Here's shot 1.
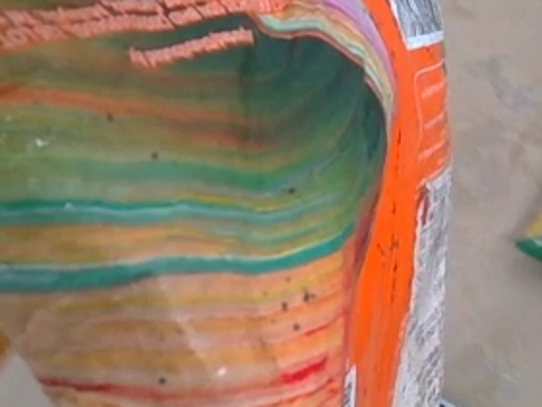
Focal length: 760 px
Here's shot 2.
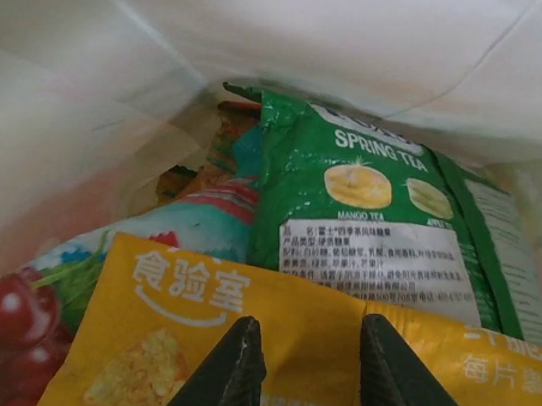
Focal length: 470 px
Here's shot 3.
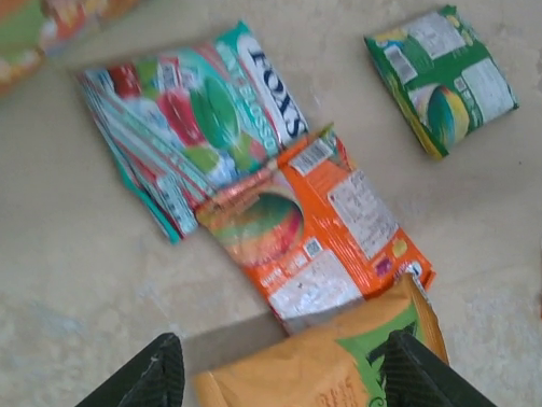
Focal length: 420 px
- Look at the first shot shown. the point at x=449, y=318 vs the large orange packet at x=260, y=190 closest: large orange packet at x=260, y=190
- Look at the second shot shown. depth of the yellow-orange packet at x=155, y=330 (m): 0.100
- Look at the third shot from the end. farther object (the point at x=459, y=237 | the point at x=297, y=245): point at x=459, y=237
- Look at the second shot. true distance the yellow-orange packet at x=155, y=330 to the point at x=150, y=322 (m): 0.002
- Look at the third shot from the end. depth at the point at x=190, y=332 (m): 0.060
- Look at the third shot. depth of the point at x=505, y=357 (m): 0.366
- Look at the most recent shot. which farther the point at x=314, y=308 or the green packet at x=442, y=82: green packet at x=442, y=82
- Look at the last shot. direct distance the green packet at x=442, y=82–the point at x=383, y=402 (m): 0.285
